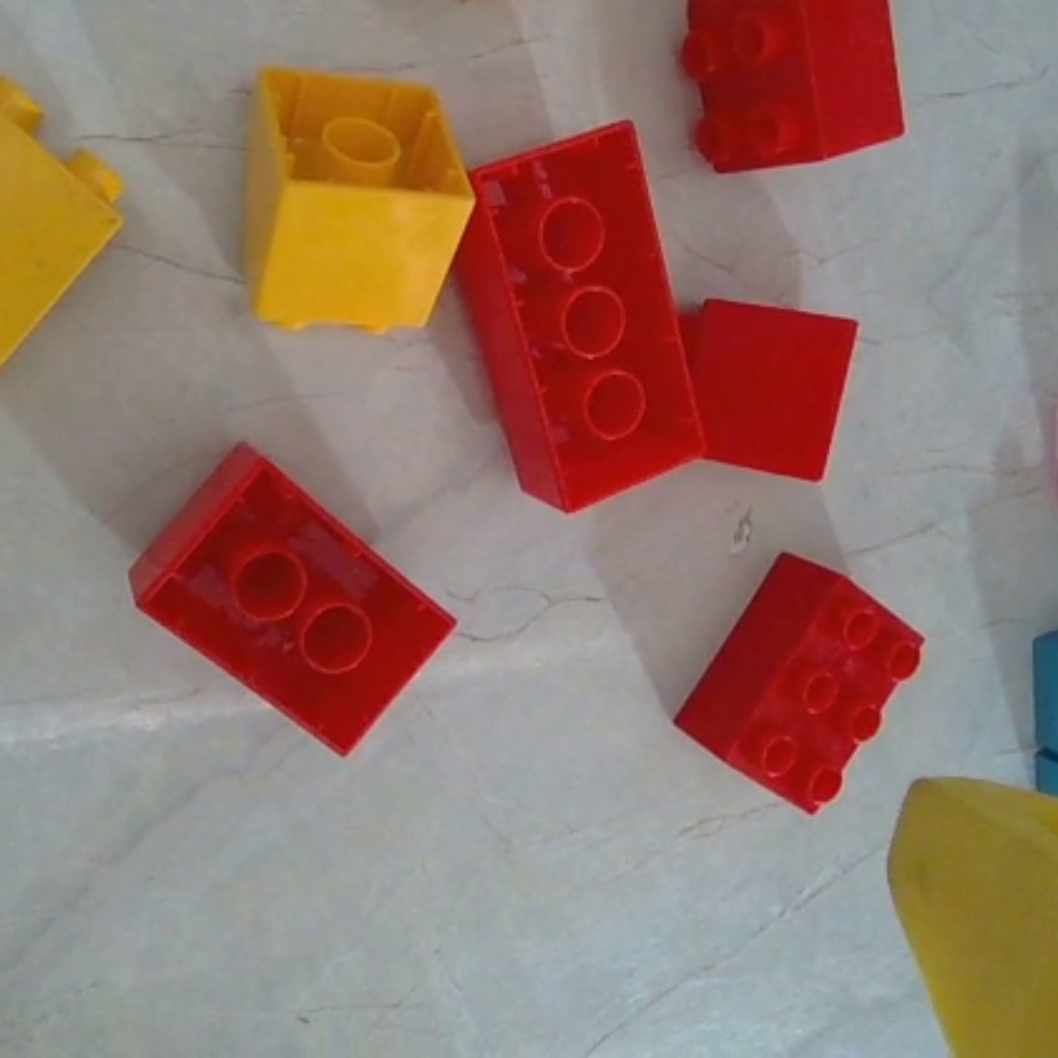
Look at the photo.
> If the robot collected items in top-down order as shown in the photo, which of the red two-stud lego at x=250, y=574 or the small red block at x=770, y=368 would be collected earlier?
the small red block
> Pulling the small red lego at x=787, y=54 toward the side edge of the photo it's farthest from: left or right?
left
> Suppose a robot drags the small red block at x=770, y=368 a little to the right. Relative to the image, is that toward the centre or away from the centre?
away from the centre
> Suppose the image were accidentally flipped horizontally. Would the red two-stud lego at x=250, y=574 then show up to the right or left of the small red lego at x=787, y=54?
right
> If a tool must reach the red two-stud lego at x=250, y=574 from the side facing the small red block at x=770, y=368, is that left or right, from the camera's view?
right
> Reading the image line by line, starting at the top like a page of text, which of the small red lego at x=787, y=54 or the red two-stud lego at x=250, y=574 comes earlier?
the small red lego
